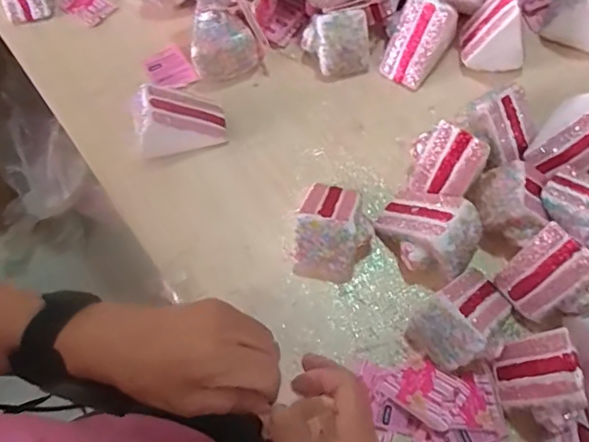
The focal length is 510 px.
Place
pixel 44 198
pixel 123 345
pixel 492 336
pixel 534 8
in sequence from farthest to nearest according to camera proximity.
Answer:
pixel 44 198 > pixel 534 8 > pixel 492 336 > pixel 123 345

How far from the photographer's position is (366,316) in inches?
18.41

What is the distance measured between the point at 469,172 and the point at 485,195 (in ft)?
0.12

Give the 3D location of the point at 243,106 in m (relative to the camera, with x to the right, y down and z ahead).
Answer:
(-0.057, -0.129, 0.571)

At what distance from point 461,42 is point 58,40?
49.2 cm

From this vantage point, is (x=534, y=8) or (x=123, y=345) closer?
(x=123, y=345)

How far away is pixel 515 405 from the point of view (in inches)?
15.55

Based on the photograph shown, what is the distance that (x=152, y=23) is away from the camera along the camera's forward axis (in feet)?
2.09

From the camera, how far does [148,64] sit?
0.60m

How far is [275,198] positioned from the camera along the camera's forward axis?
51.9 centimetres

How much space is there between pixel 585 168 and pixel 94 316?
442mm

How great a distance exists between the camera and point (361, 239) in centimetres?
45.9

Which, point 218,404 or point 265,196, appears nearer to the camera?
point 218,404

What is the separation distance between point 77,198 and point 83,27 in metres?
0.62

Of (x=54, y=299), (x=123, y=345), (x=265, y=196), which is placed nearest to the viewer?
(x=123, y=345)

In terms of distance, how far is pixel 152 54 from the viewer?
0.61 m

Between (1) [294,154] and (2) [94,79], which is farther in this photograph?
(2) [94,79]

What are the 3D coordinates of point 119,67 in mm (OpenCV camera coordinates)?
(-210, -185, 615)

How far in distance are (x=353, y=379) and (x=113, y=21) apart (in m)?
0.54

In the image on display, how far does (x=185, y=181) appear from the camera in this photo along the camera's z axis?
54.3cm

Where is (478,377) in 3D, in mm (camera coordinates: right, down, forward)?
(159, 135, 431)

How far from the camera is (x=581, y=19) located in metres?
0.53

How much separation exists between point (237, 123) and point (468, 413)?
14.50 inches
